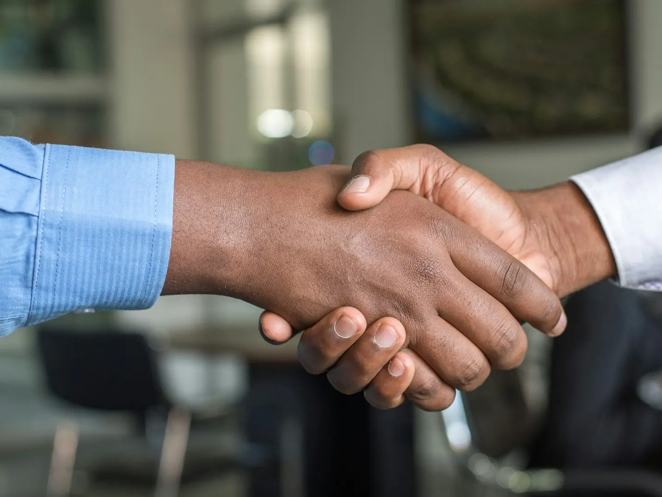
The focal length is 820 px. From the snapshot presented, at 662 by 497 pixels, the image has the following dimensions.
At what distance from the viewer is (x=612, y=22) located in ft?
11.1

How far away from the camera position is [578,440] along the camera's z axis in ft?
6.26

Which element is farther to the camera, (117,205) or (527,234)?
(527,234)

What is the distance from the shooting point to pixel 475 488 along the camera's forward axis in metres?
3.13

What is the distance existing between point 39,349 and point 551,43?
8.13ft

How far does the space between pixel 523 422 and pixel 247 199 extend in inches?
53.6

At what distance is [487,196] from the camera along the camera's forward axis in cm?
126

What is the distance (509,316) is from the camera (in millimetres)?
1173

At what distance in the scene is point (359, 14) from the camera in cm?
471

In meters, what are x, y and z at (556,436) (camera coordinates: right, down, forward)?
(0.53, 0.44, 1.91)

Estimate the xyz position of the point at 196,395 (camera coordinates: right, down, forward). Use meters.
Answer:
(-0.94, 1.04, 5.82)

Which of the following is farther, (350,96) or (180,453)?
(350,96)

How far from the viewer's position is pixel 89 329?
2893 millimetres

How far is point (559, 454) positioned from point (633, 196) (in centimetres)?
93

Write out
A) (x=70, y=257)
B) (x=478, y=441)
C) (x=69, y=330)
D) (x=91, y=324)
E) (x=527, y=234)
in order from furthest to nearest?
(x=91, y=324)
(x=69, y=330)
(x=478, y=441)
(x=527, y=234)
(x=70, y=257)

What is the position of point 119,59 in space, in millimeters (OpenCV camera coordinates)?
(-1602, -1430, 6282)

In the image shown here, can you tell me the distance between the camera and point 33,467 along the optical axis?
14.9ft

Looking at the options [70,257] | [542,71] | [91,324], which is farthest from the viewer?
[91,324]

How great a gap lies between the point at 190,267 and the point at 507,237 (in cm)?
51

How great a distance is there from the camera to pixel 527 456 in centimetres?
215

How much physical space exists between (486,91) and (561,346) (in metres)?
2.27

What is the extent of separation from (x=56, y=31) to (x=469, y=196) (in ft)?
18.6

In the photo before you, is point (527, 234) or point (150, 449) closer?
point (527, 234)
